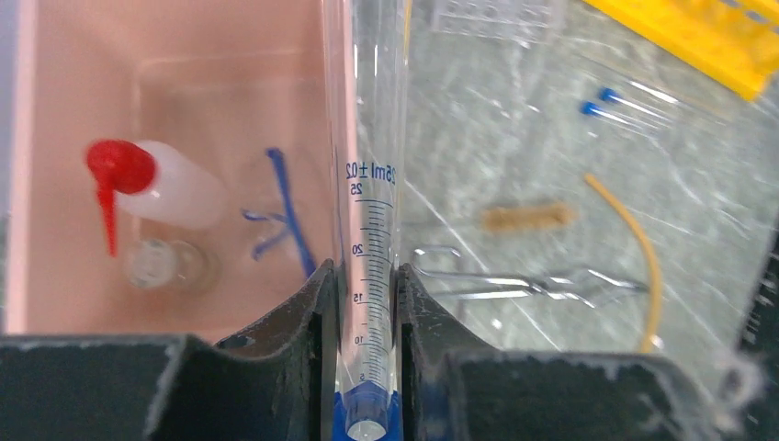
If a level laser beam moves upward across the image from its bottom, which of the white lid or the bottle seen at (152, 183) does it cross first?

The white lid

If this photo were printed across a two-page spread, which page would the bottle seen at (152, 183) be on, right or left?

Left

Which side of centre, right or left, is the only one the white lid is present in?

Left

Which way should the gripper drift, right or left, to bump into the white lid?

Left

